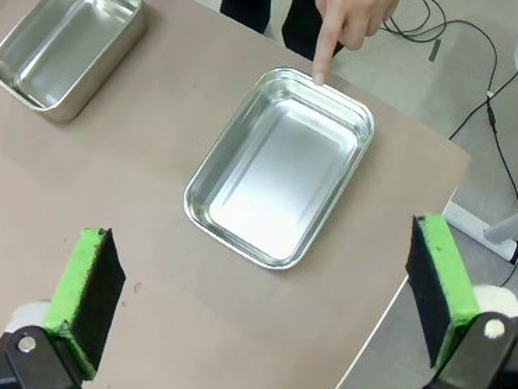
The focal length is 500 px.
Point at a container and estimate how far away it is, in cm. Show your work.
Pixel: (279, 165)
Endpoints: (230, 246), (329, 87)
Apparent size = sqrt((329 - 230)**2 + (246 - 87)**2) = 187 px
True size ~ 18.9 cm
Depth = focal length * true size / apparent size = 500 * 18.9 / 187 = 50.5 cm
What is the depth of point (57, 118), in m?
0.54
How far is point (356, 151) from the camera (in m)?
0.51
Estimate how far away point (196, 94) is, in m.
0.57
